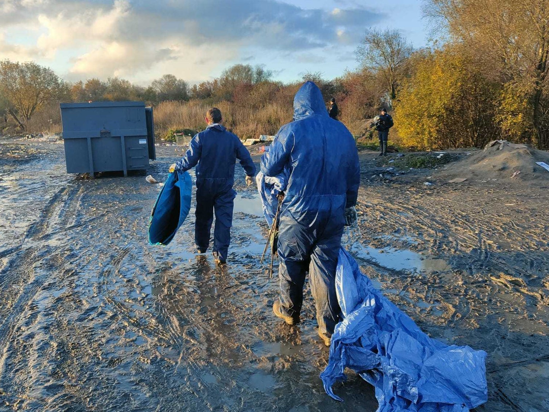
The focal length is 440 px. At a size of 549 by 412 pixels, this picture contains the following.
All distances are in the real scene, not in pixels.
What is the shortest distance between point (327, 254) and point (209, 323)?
4.46ft

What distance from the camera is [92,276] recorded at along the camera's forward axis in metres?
5.18

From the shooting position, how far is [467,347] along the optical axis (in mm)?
2918

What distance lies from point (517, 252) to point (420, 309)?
2371mm

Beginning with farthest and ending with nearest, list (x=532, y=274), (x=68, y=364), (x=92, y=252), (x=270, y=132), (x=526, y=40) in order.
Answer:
(x=270, y=132)
(x=526, y=40)
(x=92, y=252)
(x=532, y=274)
(x=68, y=364)

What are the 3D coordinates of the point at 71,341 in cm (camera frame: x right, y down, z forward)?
(-173, 116, 371)

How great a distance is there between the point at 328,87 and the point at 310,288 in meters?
30.5

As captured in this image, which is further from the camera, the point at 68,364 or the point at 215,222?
the point at 215,222

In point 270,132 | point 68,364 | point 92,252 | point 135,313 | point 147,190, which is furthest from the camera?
point 270,132

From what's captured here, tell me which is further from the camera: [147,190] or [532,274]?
[147,190]

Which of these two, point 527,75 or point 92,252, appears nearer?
point 92,252

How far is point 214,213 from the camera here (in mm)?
5551

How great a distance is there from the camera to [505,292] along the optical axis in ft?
15.0

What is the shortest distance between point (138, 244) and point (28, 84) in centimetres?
4444

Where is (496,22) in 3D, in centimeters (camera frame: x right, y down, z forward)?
(805, -668, 1581)

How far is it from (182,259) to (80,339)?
2116 mm

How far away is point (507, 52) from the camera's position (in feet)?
51.5

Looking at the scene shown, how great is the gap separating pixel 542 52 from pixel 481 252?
12827 mm

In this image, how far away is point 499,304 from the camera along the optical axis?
4.31 m

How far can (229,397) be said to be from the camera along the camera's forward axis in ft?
9.86

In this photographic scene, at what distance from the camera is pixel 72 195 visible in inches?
407

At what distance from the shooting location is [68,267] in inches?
216

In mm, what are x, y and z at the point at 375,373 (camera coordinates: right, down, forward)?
(689, 1138, 2963)
